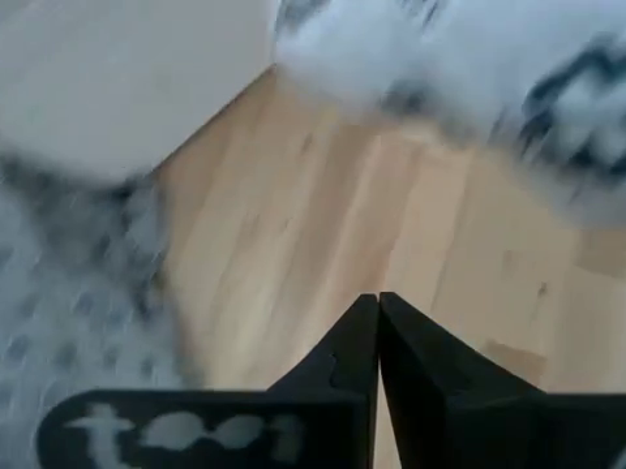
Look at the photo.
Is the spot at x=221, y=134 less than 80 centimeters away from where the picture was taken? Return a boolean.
True
